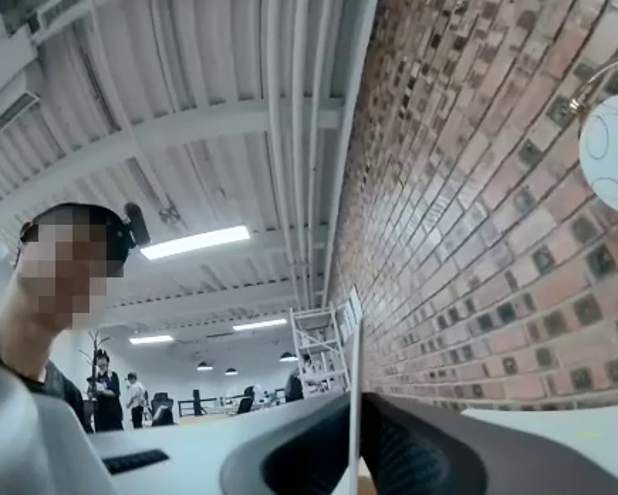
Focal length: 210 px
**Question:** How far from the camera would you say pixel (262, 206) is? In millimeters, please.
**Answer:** 2468 mm.

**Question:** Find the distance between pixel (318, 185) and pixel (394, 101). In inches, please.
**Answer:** 59.9 in.

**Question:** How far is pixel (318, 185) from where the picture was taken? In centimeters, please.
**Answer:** 225.7 cm.

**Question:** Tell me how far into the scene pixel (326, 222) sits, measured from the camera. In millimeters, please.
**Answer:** 2724 mm.

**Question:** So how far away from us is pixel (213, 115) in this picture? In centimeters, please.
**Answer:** 149.2 cm.

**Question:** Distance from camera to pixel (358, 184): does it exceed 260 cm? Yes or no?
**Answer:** No.

